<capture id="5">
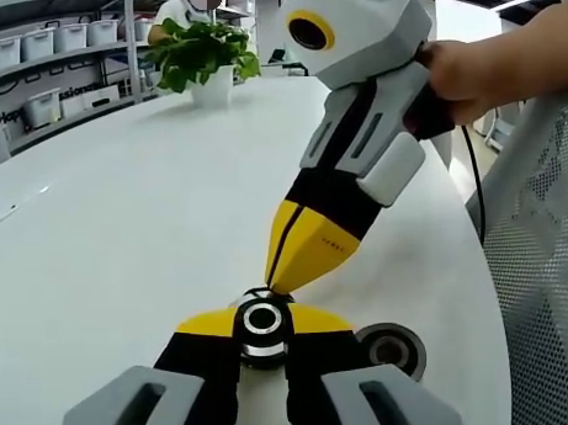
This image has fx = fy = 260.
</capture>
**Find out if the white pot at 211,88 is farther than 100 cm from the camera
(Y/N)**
N.

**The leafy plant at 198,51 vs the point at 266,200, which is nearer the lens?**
point at 266,200

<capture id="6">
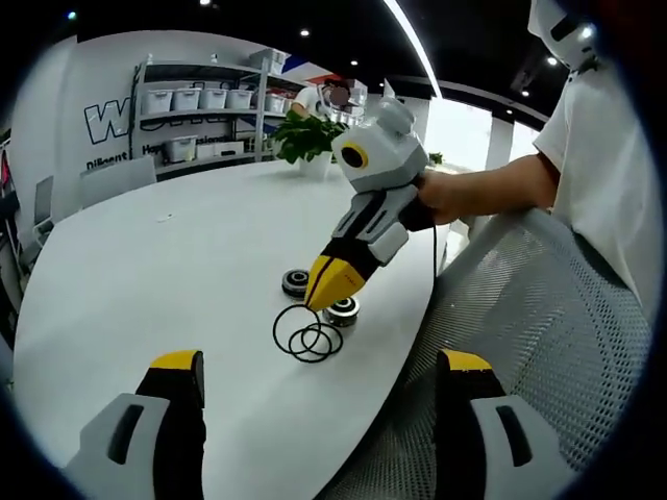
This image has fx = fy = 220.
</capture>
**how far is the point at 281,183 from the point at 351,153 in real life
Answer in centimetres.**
66.7

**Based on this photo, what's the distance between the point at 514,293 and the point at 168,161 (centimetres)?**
274.8

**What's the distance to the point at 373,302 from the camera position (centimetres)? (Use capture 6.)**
27.8

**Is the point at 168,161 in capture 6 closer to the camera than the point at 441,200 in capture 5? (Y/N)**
N.

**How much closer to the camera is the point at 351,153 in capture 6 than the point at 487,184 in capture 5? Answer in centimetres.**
4.2

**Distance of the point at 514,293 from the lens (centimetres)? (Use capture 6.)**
15.8

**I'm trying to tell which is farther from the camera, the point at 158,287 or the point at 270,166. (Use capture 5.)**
point at 270,166

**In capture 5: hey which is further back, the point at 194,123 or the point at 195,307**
point at 194,123

